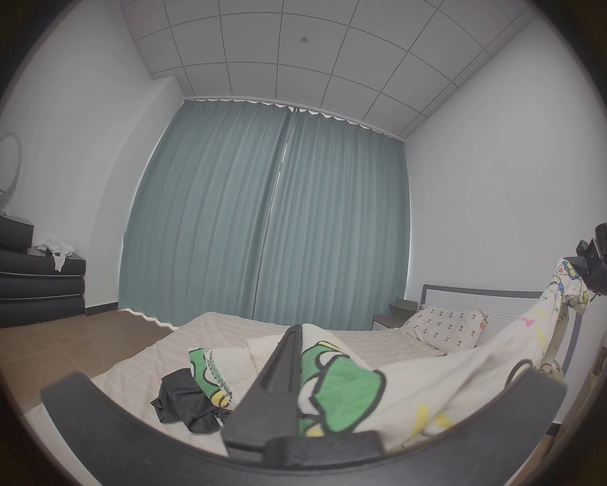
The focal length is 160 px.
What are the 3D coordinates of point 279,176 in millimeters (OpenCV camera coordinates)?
(-235, -697, 1637)

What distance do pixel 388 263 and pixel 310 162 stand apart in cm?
143.4

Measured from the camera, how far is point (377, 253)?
5.626 feet

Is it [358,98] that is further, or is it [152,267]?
[358,98]

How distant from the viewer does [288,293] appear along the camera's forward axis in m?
1.507

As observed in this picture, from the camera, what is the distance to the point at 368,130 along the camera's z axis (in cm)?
194.1

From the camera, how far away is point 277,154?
5.472 ft

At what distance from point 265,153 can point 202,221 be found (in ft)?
3.201

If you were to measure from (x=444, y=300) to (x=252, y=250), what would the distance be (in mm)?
1826

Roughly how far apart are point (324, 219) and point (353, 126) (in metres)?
1.478

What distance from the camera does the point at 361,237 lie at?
1.701 meters

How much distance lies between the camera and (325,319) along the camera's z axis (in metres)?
1.531

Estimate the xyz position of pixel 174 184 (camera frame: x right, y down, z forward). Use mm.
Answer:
(-1407, -639, 1453)

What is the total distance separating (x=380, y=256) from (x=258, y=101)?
2.526 metres

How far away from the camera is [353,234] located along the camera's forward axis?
1687mm

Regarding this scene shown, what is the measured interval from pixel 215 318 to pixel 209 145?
5.931ft

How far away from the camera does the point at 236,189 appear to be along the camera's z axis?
5.070 ft

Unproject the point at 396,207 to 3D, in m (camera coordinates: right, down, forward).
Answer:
(1.159, -0.442, 1.828)

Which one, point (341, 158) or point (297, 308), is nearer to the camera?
point (297, 308)

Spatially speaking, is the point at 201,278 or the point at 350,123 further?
the point at 350,123

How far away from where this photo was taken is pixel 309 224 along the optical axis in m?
1.621
